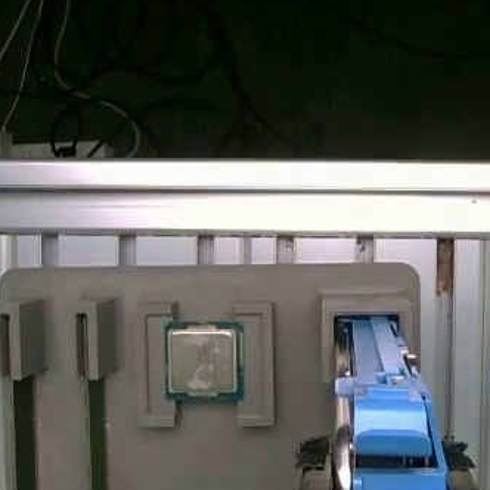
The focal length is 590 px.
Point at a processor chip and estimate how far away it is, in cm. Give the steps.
Pixel: (202, 350)
Endpoints: (204, 323), (204, 399)
Apparent span = 399 - 323 = 76 px
Physical span ≈ 3.6 cm
Distance = focal length * physical span / apparent span = 590 * 3.6 / 76 = 27.9 cm
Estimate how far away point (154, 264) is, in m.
0.289
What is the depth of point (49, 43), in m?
1.129
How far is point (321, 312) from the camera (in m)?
0.281
